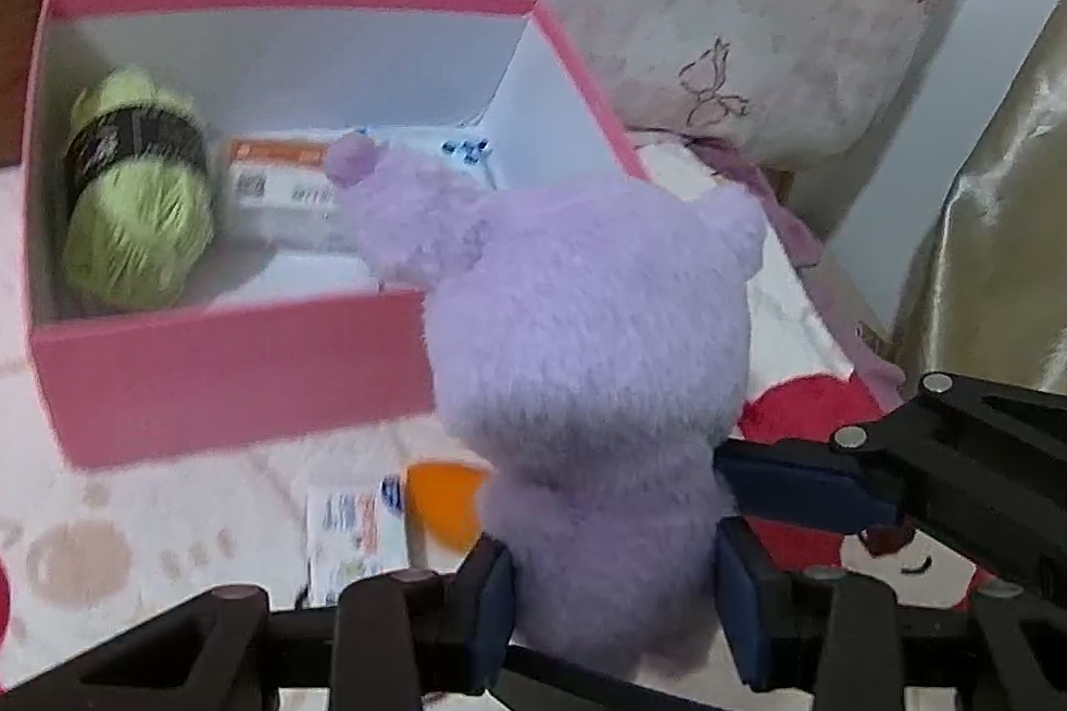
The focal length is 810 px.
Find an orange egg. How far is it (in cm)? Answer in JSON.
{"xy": [442, 486], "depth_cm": 35.6}
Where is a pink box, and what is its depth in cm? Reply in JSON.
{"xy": [291, 344], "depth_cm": 29.1}
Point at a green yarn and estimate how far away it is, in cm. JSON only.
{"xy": [141, 227], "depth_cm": 30.5}
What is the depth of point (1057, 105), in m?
0.640
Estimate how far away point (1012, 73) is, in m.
0.851
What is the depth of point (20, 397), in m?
0.300
